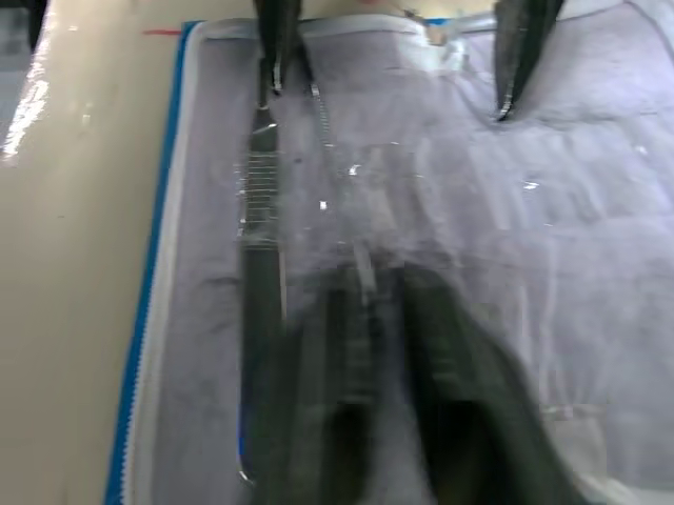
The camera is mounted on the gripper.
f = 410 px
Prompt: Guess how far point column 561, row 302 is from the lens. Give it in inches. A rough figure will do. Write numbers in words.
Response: four inches

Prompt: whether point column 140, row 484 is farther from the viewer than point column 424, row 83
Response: no

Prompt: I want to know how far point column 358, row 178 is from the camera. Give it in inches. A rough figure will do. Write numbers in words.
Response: four inches

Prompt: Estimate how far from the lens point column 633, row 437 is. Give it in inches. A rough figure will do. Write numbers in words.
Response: three inches

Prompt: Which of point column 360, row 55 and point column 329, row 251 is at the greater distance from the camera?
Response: point column 360, row 55

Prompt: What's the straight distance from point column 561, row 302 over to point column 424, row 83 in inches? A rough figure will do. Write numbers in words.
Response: three inches

